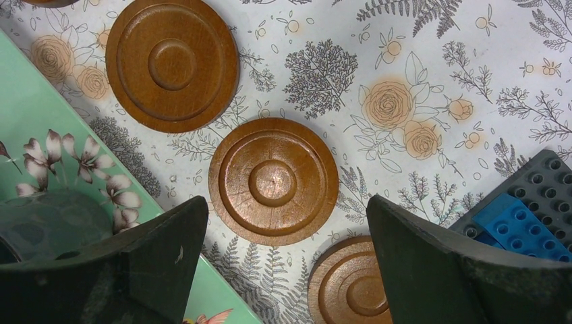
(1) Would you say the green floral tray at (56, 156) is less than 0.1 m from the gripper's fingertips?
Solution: No.
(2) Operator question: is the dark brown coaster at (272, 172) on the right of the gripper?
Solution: No.
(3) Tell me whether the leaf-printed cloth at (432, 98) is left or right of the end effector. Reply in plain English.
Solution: right
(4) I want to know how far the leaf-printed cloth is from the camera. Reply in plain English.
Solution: 0.232 m from the camera.
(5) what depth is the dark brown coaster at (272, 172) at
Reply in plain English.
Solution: Approximately 0.247 m.
